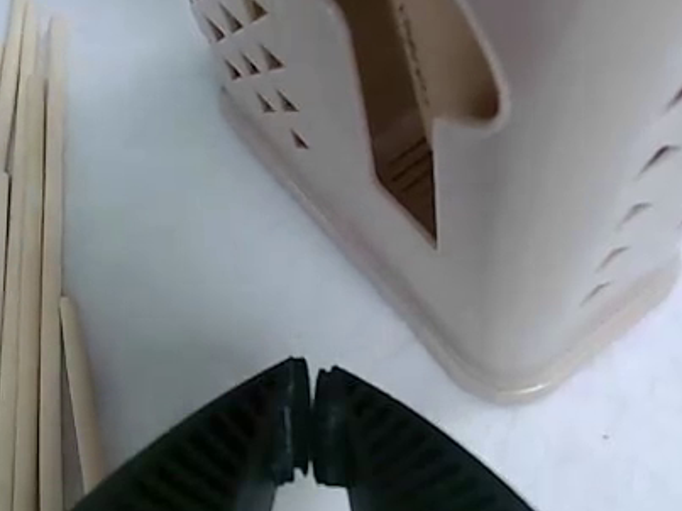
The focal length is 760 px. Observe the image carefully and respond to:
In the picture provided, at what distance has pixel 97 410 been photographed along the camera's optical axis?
8.06 inches

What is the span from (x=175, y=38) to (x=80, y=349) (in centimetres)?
11.6

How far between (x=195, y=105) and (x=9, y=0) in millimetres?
95

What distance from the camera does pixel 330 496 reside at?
18.5 centimetres

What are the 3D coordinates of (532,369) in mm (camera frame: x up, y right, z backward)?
(-27, 46, -181)

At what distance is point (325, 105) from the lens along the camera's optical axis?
0.508ft

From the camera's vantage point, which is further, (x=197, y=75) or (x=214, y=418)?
(x=197, y=75)

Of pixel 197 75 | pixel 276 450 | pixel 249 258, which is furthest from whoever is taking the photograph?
pixel 197 75

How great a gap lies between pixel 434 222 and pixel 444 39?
5.3 centimetres

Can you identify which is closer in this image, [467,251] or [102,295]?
[467,251]

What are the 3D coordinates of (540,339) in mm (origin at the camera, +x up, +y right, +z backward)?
(-18, 43, -162)

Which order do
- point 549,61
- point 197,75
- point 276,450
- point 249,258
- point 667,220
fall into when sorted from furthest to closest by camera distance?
point 197,75 → point 249,258 → point 667,220 → point 276,450 → point 549,61

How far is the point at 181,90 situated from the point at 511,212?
0.552ft

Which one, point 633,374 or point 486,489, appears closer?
point 486,489

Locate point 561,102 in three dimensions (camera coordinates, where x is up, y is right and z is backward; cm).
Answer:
(1.8, 2.5, -8.8)

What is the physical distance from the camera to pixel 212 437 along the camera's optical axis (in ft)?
0.374

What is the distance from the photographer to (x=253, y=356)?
20.7 centimetres

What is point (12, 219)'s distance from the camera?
0.776ft

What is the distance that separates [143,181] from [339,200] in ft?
0.242

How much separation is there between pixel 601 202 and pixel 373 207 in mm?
70

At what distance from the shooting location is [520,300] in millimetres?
142

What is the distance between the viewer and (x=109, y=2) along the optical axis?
0.281 m

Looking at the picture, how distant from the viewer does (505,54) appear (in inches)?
3.36
